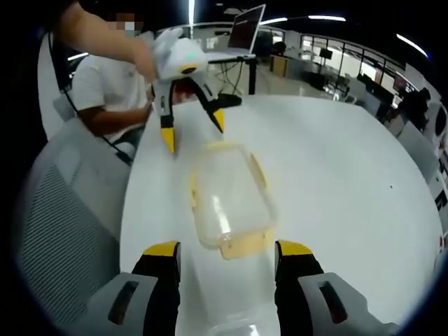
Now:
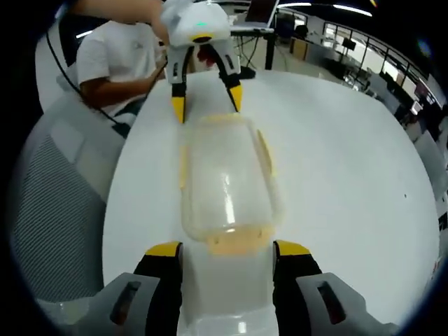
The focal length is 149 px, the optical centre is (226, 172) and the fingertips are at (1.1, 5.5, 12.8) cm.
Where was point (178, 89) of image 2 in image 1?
[166, 121]
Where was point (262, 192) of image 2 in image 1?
[259, 203]
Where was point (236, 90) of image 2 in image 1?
[219, 115]
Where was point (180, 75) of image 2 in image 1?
[167, 107]
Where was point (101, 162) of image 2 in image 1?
[108, 188]
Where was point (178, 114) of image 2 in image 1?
[168, 144]
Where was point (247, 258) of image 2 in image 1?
[255, 258]
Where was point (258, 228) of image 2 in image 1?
[261, 232]
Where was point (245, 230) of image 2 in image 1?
[251, 234]
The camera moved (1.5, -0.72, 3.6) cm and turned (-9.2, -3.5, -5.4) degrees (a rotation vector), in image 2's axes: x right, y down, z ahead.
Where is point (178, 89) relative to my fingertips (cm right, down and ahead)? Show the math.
In image 1: (166, 121)
Lens distortion: too large to triangulate
Estimated depth ~ 19.4 cm
Right of the camera ~ -7.5 cm
Down from the camera ~ -12.8 cm
Offset = (right, down, depth) - fingertips = (-7.5, -12.8, 19.4) - (1.1, 5.5, 12.8) = (-8.6, -18.3, 6.6) cm
Would closing now pinch that exact spot? no
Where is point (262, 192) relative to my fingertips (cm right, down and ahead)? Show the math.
In image 1: (259, 203)
Lens distortion: too large to triangulate
Estimated depth ~ 17.2 cm
Right of the camera = (x - centre x) * depth / focal length = (262 - 226) * 17.2 / 149 = 4.2 cm
Down from the camera = (y - centre y) * depth / focal length = (192 - 172) * 17.2 / 149 = 2.3 cm
Offset = (right, down, depth) - fingertips = (4.2, 2.3, 17.2) - (1.1, 5.5, 12.8) = (3.1, -3.2, 4.4) cm
Would closing now pinch that exact spot? no
